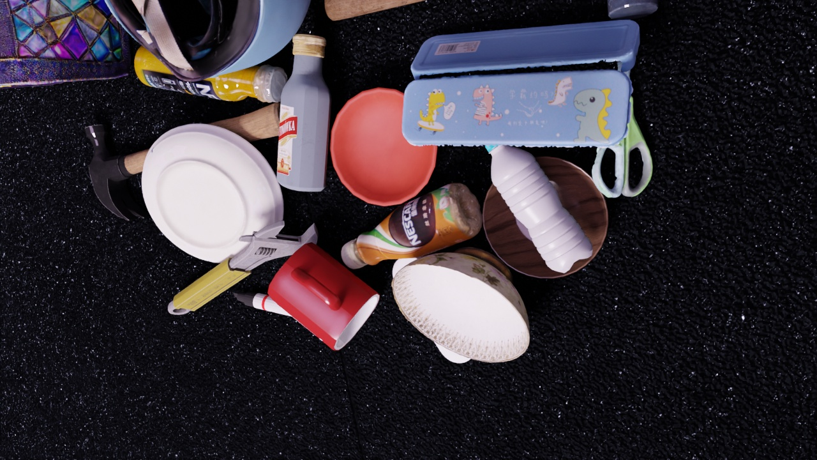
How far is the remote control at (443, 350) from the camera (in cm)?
65.6
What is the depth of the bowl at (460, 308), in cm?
59.4
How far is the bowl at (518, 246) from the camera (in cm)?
57.8
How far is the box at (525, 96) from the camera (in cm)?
52.5
